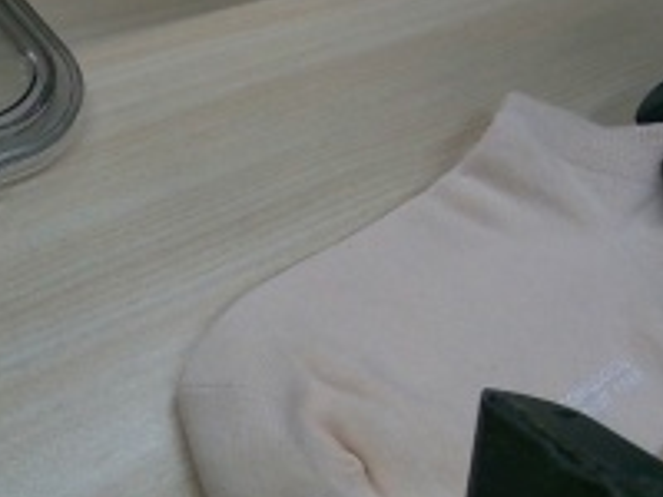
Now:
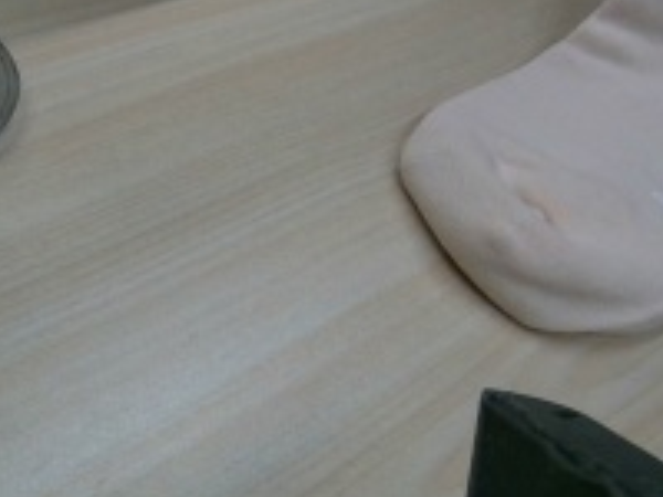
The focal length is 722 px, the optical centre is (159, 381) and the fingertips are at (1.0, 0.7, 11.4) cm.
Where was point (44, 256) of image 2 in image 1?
[107, 254]
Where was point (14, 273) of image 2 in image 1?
[78, 269]
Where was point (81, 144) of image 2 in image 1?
[144, 146]
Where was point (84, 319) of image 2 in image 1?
[145, 316]
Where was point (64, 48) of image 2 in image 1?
[127, 52]
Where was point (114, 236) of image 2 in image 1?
[175, 237]
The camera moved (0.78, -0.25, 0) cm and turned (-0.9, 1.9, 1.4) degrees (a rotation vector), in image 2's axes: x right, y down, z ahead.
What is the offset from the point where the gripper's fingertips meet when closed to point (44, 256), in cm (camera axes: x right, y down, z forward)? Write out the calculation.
Match in image 1: (107, 254)
Lens distortion: small
Without the rotation = (107, 254) rotated by (0.9, -1.9, -1.4) degrees = (79, 243)
Parallax in x = 79 - 44 = 35 px
Pixels from centre = 79 - 159 = -80 px
Depth = (focal length * move right - pixels from centre * move ahead) / parallax = (722 * 0.78 - (-80) * 0) / 35 = (563.16 - 0) / 35 = 563.16 / 35 = 16.1 cm
Right of the camera = (x - centre x) * depth / focal length = (44 - 159) * 16.1 / 722 = -2.6 cm
Down from the camera = (y - centre y) * depth / focal length = (256 - 381) * 16.1 / 722 = -2.8 cm
From the fingertips = (right, down, depth) - fingertips = (-2.6, -2.8, 16.1) - (1.0, 0.7, 11.4) = (-3.6, -3.5, 4.7) cm
Between the fingers? no
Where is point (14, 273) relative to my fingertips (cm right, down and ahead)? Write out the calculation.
Match in image 1: (78, 269)
Lens distortion: small
Without the rotation = (78, 269) rotated by (0.9, -1.9, -1.4) degrees = (51, 259)
Parallax in x = 51 - 14 = 37 px
Pixels from centre = 51 - 159 = -108 px
Depth = (focal length * move right - pixels from centre * move ahead) / parallax = (722 * 0.78 - (-108) * 0) / 37 = (563.16 - 0) / 37 = 563.16 / 37 = 15.2 cm
Right of the camera = (x - centre x) * depth / focal length = (14 - 159) * 15.2 / 722 = -3.1 cm
Down from the camera = (y - centre y) * depth / focal length = (273 - 381) * 15.2 / 722 = -2.3 cm
From the fingertips = (right, down, depth) - fingertips = (-3.1, -2.3, 15.2) - (1.0, 0.7, 11.4) = (-4.1, -3.0, 3.8) cm
Between the fingers? no
